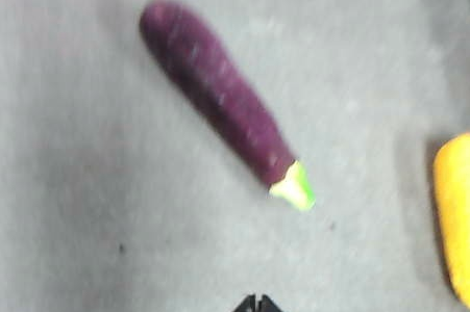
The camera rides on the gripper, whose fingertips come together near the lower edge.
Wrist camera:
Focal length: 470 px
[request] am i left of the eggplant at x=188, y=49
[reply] No
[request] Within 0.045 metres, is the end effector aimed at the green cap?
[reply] Yes
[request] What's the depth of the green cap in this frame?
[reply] 0.306 metres
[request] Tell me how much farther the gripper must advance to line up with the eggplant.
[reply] 0.208 metres
